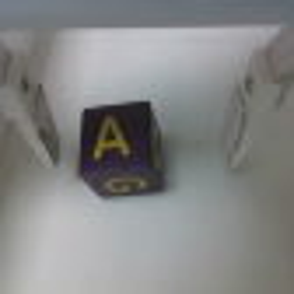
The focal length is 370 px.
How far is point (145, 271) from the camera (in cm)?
18.8
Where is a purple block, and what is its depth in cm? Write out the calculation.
Location: (120, 152)
Opposite edges: (82, 148), (159, 148)
Size in the image = 159 - 82 = 77 px
Physical size ≈ 3.8 cm
Distance = focal length * physical size / size in the image = 370 * 3.8 / 77 = 18.3 cm
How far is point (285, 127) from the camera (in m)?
0.210
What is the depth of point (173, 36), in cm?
25.3
